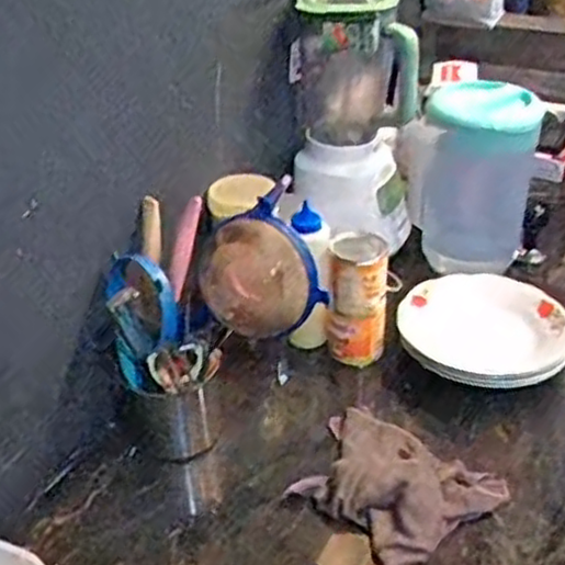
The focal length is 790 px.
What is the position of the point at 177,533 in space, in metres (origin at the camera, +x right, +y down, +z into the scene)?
(-0.111, 0.264, 0.839)

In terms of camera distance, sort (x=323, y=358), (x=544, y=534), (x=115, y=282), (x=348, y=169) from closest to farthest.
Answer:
(x=544, y=534) → (x=115, y=282) → (x=323, y=358) → (x=348, y=169)

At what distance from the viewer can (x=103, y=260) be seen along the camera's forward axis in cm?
88.3

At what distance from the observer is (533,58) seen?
1.636 meters

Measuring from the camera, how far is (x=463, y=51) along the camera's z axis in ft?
5.587

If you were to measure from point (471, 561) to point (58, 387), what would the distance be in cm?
46.3

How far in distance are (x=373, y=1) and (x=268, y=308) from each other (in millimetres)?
495

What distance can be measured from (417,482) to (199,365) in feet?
0.862

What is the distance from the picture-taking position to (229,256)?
0.799 m

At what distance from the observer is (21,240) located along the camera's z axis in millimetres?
818

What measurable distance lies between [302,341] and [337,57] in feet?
1.284

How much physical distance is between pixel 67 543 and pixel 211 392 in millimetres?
242

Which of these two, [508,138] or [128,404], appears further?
[508,138]

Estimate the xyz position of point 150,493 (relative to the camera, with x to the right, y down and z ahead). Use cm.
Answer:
(-15.0, 23.9, 90.4)

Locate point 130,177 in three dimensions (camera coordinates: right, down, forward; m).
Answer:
(-0.175, -0.120, 0.902)

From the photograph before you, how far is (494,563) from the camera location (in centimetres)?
78.2

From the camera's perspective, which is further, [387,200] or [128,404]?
[387,200]

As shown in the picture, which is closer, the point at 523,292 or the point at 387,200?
the point at 523,292

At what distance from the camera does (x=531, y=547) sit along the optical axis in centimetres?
79.1

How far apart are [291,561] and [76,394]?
0.966 ft

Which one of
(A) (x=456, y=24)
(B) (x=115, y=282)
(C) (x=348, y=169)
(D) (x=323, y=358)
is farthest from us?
(A) (x=456, y=24)

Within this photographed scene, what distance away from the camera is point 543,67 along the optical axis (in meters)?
1.658

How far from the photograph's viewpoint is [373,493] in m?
0.840
